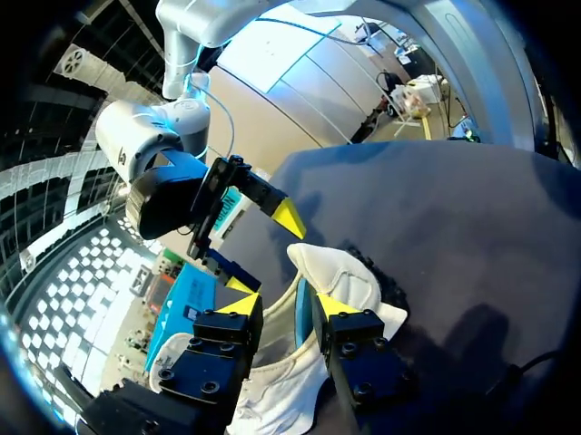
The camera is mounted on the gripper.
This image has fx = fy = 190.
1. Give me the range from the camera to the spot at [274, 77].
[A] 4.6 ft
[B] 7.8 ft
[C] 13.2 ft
[A]
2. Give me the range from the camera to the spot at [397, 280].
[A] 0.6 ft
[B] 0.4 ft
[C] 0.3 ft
[A]
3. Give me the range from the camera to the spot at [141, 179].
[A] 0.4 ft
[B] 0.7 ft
[A]
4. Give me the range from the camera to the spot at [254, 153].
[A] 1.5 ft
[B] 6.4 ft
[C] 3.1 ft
[B]
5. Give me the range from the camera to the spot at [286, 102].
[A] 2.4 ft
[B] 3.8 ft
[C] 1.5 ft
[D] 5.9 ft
[D]
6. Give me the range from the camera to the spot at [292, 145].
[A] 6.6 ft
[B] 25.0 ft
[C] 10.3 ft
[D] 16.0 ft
[A]
